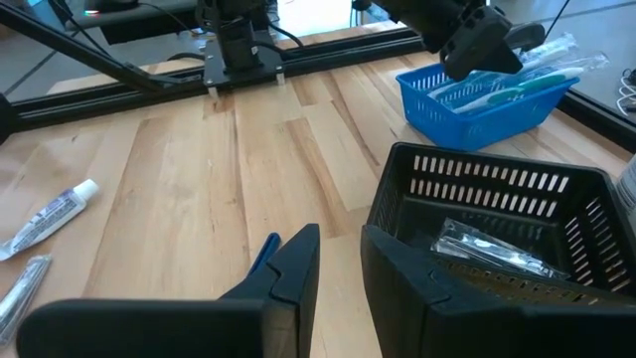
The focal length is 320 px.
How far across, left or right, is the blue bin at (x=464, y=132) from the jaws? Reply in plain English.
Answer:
The lateral shift required before the jaws line up with the blue bin is 5.3 inches to the right.
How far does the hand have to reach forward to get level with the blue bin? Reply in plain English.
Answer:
Counting only the direction the gripper points, the blue bin is ahead of the jaw tips by 8.6 inches.
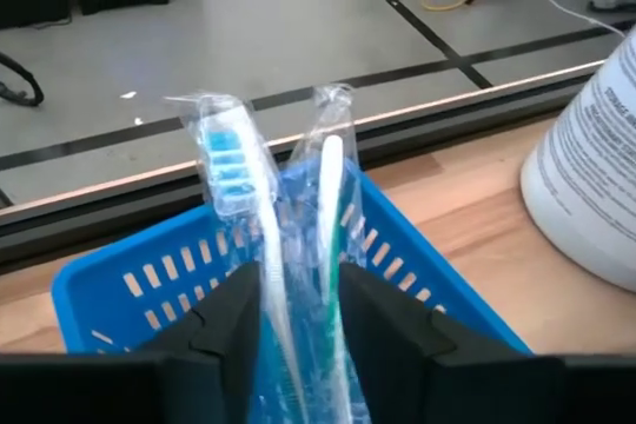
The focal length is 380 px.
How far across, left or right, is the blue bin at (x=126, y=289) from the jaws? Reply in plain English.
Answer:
The lateral shift required before the jaws line up with the blue bin is 2.3 inches to the left.
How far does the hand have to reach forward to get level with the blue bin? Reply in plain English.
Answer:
Counting only the direction the gripper points, the blue bin is ahead of the jaw tips by 0.7 inches.
